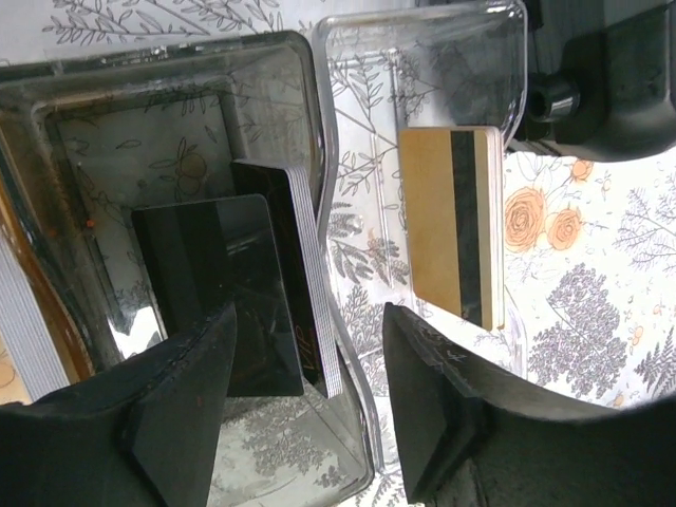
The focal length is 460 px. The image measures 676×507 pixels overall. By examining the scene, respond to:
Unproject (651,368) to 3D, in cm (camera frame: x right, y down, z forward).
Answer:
(26.3, 9.7, 38.9)

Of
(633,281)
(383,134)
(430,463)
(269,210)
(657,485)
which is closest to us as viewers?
(657,485)

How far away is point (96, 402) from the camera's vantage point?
0.07 m

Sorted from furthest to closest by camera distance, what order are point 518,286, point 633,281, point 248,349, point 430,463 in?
1. point 633,281
2. point 518,286
3. point 248,349
4. point 430,463

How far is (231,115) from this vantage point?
0.18 metres

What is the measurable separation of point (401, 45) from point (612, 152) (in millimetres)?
97

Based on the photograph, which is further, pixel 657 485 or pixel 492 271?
pixel 492 271

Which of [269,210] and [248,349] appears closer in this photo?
[269,210]

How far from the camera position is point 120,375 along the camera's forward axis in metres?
0.08

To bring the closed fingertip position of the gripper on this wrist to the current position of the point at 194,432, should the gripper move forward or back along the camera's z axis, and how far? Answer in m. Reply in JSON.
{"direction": "back", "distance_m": 0.051}

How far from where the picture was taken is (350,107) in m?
0.20

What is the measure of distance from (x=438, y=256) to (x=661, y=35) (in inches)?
4.34

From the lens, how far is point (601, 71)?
0.14 m

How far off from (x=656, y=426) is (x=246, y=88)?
167mm

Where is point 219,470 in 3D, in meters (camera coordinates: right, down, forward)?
(-0.058, 0.105, 0.216)

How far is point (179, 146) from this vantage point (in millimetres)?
171

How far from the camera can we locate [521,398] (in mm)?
73

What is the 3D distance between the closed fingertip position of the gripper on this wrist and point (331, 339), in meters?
0.01

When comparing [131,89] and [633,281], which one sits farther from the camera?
[633,281]

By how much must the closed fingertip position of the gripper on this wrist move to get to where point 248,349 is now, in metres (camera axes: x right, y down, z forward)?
(-0.025, 0.016, 0.021)

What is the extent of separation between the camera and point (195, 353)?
9.8 centimetres

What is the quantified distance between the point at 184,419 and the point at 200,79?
127 millimetres

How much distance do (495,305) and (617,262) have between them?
194 mm

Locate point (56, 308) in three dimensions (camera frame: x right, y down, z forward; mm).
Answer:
(-74, 15, 116)

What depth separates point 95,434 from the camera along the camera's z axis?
5.4 centimetres

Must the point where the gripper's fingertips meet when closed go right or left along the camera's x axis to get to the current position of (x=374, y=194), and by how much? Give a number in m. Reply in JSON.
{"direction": "right", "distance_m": 0.026}

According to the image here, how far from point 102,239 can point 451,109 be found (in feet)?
0.51
